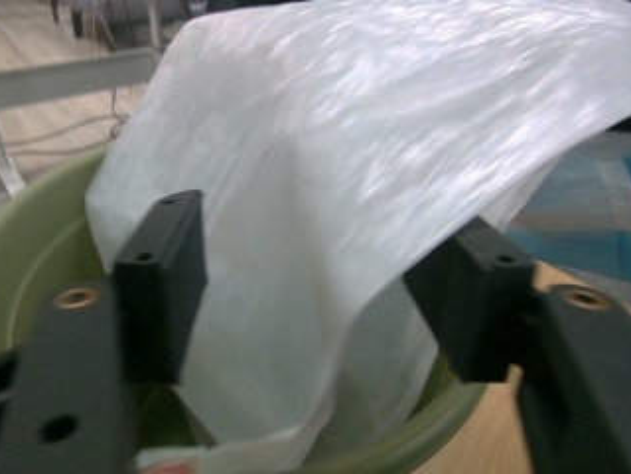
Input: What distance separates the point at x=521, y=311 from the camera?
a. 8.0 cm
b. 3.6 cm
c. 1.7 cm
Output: a
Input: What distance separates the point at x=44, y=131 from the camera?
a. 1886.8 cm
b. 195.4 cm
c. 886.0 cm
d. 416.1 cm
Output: b
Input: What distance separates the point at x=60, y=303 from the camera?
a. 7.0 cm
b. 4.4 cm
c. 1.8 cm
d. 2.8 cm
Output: a
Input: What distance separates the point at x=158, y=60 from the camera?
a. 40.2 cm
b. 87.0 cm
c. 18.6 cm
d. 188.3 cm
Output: d
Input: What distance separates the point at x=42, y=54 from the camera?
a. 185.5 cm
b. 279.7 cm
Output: b
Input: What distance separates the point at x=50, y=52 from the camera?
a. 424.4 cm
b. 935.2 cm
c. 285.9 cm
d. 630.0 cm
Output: c
